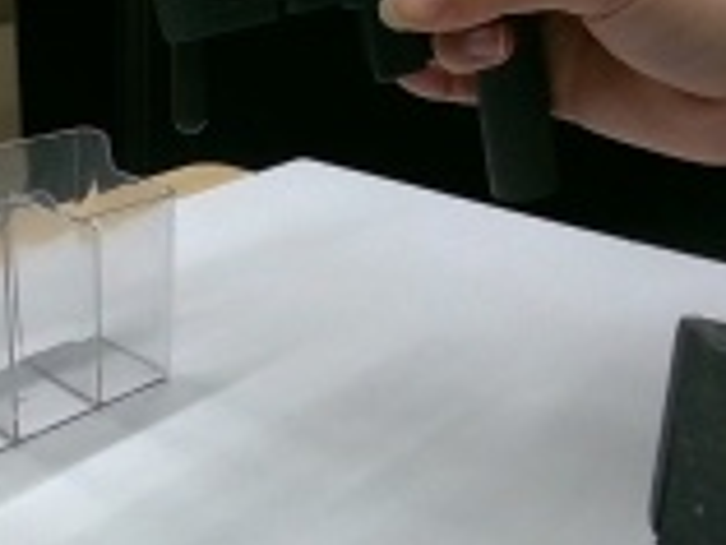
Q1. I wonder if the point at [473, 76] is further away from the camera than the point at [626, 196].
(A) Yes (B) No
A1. B

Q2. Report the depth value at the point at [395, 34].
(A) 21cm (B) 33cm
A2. B

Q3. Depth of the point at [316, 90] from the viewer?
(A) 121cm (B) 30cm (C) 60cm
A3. A

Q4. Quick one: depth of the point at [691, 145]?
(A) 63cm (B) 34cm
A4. B

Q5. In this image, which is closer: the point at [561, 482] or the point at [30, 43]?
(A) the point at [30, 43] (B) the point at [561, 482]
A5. B

